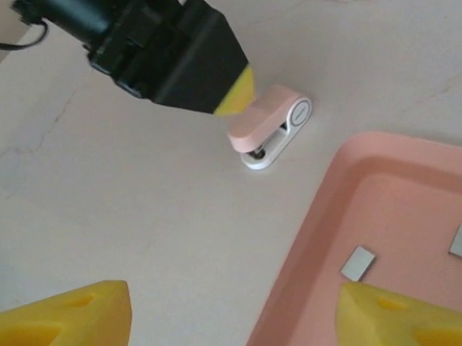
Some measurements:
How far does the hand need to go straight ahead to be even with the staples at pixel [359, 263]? Still 4.8 inches.
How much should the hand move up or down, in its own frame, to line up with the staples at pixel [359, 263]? In the gripper frame, the vertical correction needed to align with the staples at pixel [359, 263] is 3.8 inches down.
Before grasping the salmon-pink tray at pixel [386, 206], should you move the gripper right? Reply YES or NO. YES
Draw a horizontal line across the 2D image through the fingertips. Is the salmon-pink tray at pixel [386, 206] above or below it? In the 2D image, the salmon-pink tray at pixel [386, 206] is above the fingertips.
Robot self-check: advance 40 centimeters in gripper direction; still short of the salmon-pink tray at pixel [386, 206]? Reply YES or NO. NO
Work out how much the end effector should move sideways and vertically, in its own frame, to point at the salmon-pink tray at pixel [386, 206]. The gripper should go 3.8 inches to the right and 2.9 inches down.
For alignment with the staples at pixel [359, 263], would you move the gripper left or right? Going by the photo, right.
